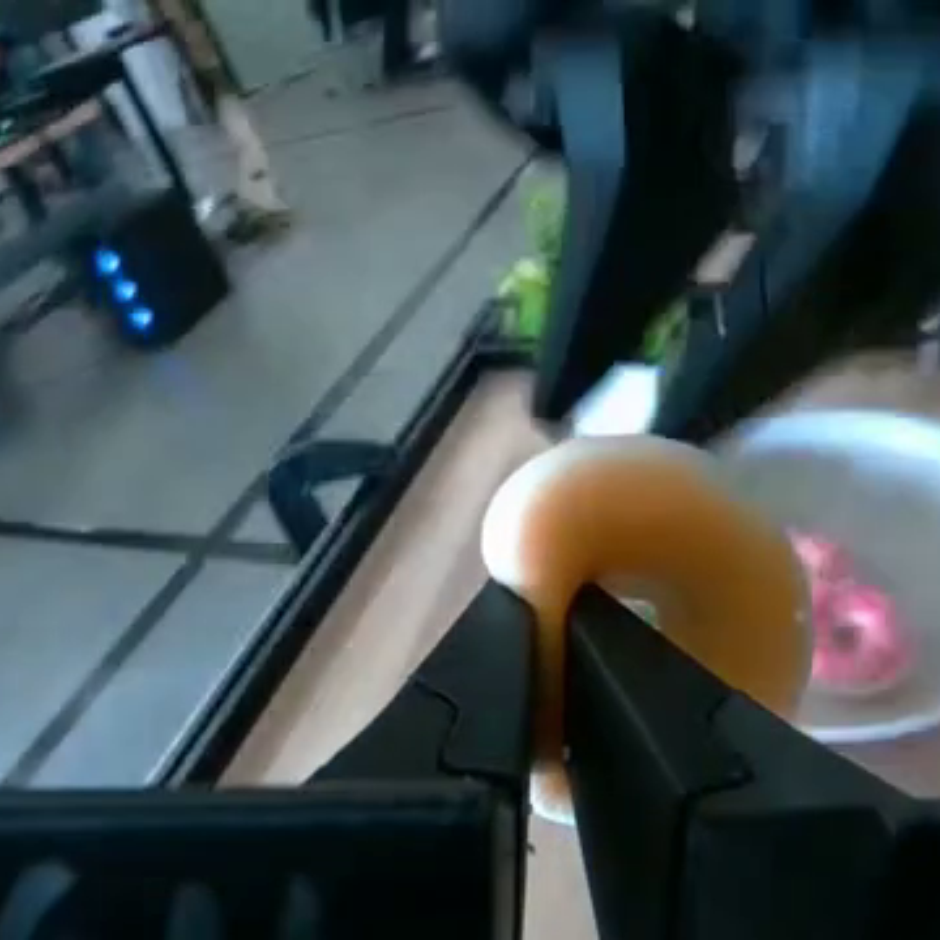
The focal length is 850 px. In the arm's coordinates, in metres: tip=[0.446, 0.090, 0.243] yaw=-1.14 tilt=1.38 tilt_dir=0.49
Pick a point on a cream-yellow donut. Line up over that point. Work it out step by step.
Cream-yellow donut: at (614, 513)
Going straight down, the gripper lands at: (561, 627)
Offset right in the picture ≈ 0.010 m
Offset up in the picture ≈ 0.002 m
Picture right, in the arm's axes = (cos(yaw), sin(yaw)) = (cos(-1.14), sin(-1.14)) = (0.418, -0.909)
Picture up, in the arm's axes = (-sin(yaw), cos(yaw)) = (0.909, 0.418)
Move = offset right * picture right + offset up * picture up = 0.010 * (0.418, -0.909) + 0.002 * (0.909, 0.418) = (0.006, -0.008) m
Target = tip + move = (0.446, 0.090) + (0.006, -0.008) = (0.452, 0.082) m
Distance to move = sqrt(0.006^2 + (-0.008)^2) = 0.010 m
Lined up before the move (within 0.02 m)? 0.010 < 0.02, so yes
